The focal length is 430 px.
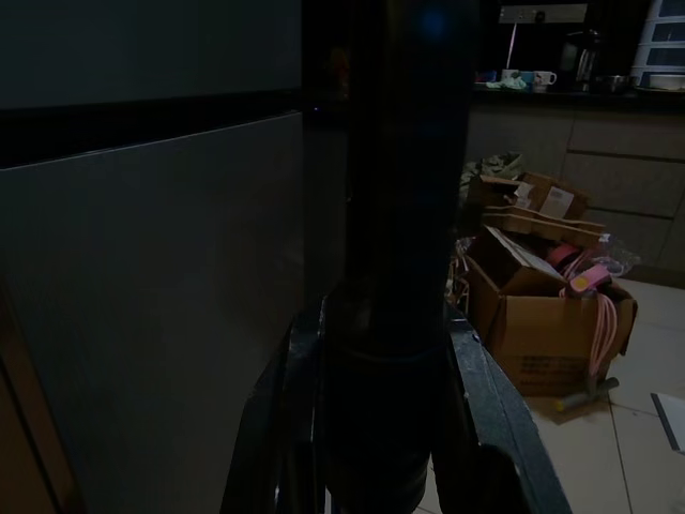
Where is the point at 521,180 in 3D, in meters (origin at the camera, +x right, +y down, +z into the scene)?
(0.609, -0.264, 1.442)

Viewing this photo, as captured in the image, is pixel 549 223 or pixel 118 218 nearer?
pixel 118 218

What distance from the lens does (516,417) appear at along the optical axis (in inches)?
2.60

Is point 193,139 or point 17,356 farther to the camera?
point 193,139

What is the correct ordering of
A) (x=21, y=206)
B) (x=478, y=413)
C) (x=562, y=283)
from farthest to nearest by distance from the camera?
1. (x=562, y=283)
2. (x=21, y=206)
3. (x=478, y=413)

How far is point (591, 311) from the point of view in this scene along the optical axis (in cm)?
119.0

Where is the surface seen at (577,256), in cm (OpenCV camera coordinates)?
(74.5, -0.8, 134.5)

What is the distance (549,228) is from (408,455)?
137.2cm

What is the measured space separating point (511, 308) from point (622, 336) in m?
0.333

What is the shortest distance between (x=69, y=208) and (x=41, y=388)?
0.178m

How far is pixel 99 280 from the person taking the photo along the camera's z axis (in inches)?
17.36

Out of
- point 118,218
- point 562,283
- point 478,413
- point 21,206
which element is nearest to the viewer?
point 478,413

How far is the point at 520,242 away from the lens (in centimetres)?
135.9

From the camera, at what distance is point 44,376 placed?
16.23 inches

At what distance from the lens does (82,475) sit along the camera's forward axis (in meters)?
0.485

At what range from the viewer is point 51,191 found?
0.373 metres

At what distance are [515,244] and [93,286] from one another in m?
1.163

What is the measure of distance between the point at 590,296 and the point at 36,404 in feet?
4.102

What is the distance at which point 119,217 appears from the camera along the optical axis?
445 mm

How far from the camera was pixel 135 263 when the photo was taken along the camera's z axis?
18.96 inches

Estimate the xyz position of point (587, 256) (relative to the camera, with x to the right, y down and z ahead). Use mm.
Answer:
(773, -8, 1339)

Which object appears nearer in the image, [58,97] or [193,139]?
[58,97]

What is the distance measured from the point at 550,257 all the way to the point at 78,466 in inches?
52.13
